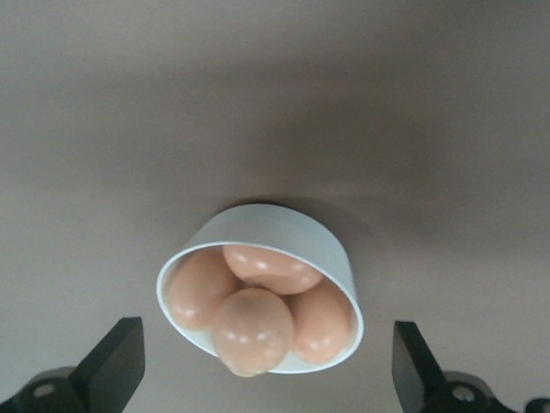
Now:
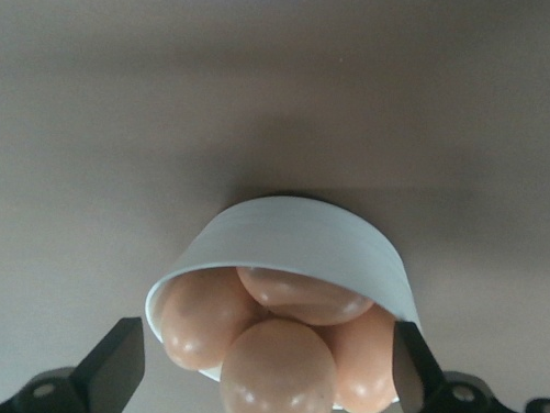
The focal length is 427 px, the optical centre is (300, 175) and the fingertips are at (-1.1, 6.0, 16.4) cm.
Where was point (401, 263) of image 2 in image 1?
[347, 254]
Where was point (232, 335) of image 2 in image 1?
[219, 301]
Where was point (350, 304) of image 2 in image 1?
[305, 278]
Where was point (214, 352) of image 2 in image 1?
[207, 315]
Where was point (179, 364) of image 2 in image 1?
[181, 329]
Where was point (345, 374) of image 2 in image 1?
[301, 331]
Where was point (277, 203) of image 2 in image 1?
[257, 207]
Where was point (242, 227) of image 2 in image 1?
[229, 223]
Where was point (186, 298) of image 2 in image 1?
[188, 276]
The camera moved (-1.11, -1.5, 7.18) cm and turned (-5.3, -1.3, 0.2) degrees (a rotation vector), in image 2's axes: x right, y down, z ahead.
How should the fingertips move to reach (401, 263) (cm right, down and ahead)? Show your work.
In image 1: (347, 254)
Lens distortion: small
Corrected for the turn = (347, 254) rotated by (5.3, 1.3, -0.2) degrees = (356, 214)
Shift in y = 214 − 263 = -49 px
Pixels from centre = 214 − 175 = 39 px
Depth = (focal length × move down − pixels from centre × move ahead) / shift = (427 × (-1.5) − 39 × 7.18) / (-49) = (-640.5 − 280.02) / (-49) = -920.52 / (-49) = 18.8 cm
Right of the camera = (x − centre x) × depth / focal length = (401 − 300) × 18.8 / 427 = 4.4 cm
Down from the camera = (y − centre y) × depth / focal length = (263 − 175) × 18.8 / 427 = 3.9 cm
From the fingertips = (right, down, depth) − fingertips = (4.4, 3.9, 18.8) − (-1.1, 6.0, 16.4) = (5.5, -2.1, 2.4) cm
Would closing now pinch that exact spot? no
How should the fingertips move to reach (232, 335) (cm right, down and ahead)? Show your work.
In image 1: (219, 301)
Lens distortion: small
Corrected for the turn = (219, 301) rotated by (5.3, 1.3, -0.2) degrees = (231, 259)
Shift in y = 259 − 335 = -76 px
Pixels from centre = 259 − 175 = 84 px
Depth = (focal length × move down − pixels from centre × move ahead) / shift = (427 × (-1.5) − 84 × 7.18) / (-76) = (-640.5 − 603.12) / (-76) = -1243.62 / (-76) = 16.4 cm
Right of the camera = (x − centre x) × depth / focal length = (232 − 300) × 16.4 / 427 = -2.6 cm
Down from the camera = (y − centre y) × depth / focal length = (335 − 175) × 16.4 / 427 = 6.1 cm
From the fingertips = (right, down, depth) − fingertips = (-2.6, 6.1, 16.4) − (-1.1, 6.0, 16.4) = (-1.5, 0.1, 0.0) cm
Would closing now pinch that exact spot? yes
